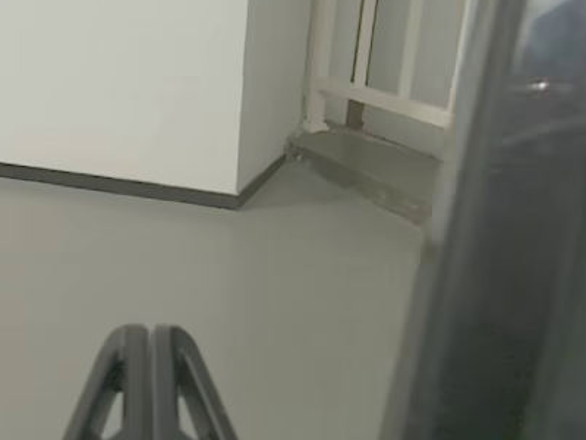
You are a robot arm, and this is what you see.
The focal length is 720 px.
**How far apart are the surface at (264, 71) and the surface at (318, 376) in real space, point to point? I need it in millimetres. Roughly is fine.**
891 millimetres

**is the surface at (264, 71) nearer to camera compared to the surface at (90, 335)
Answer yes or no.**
No

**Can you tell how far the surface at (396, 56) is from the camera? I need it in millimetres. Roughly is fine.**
1779 millimetres

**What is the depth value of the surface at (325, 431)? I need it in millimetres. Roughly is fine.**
938 millimetres

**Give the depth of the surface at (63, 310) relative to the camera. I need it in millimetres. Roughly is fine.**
1147 millimetres

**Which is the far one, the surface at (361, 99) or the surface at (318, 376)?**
The surface at (361, 99)

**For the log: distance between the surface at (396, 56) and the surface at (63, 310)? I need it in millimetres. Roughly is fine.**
1031 millimetres

